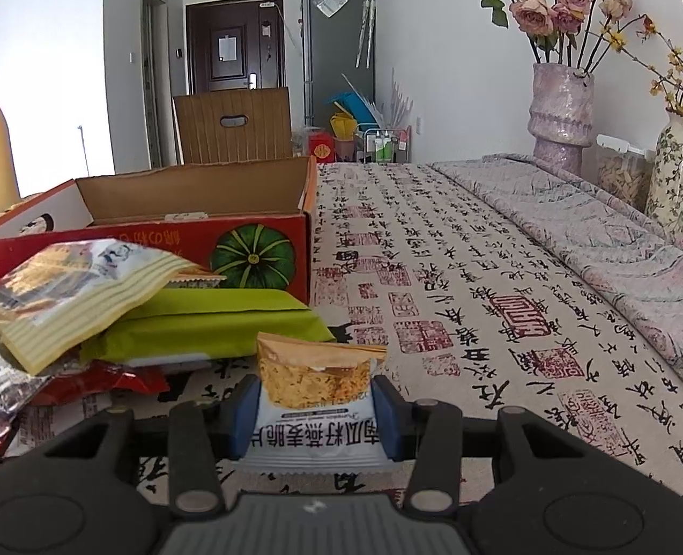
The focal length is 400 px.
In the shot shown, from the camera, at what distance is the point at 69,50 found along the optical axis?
6.657ft

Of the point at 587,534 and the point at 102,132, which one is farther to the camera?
the point at 102,132

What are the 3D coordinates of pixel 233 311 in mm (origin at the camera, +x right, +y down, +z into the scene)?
(-56, 18, 204)

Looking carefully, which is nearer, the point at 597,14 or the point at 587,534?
the point at 587,534

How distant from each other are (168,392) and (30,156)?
3.292 metres

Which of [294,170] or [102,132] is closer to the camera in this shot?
[294,170]

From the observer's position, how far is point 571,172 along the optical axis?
2.127ft

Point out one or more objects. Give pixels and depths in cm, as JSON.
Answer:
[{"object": "fridge", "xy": [339, 47], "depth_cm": 274.9}]

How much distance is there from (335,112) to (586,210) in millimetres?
2721

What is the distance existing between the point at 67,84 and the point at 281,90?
6.944 feet

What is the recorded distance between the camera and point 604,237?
416 mm

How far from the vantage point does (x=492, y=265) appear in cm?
35.5

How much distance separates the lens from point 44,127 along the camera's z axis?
2.236 m

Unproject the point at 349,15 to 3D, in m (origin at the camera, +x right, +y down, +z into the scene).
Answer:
(0.097, -2.037, 2.619)

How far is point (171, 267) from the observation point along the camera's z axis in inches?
6.27

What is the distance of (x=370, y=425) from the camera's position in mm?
118

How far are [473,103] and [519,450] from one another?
1.437 meters

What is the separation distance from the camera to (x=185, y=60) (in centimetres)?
401.6
